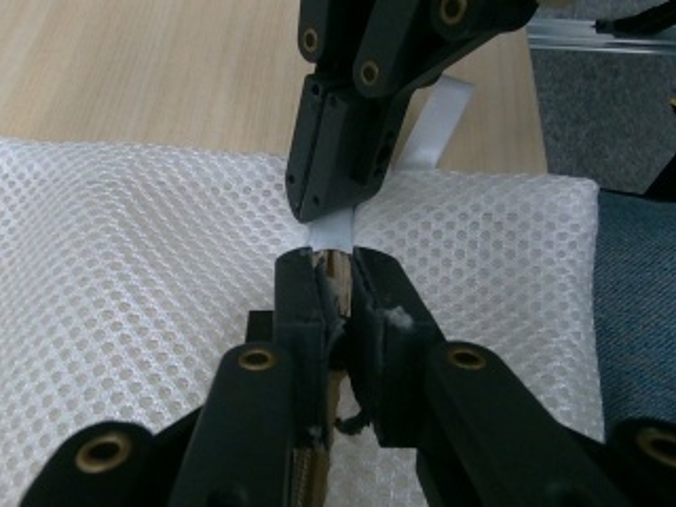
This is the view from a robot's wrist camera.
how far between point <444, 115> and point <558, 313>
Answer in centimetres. 6.4 cm or so.
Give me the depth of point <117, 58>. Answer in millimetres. Depth: 172 mm.
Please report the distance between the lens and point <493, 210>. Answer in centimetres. About 12.8 cm from the camera.
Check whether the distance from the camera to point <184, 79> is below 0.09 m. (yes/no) No.
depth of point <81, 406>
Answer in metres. Around 0.105 m.
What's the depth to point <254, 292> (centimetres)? I'd estimate 12.3 cm.
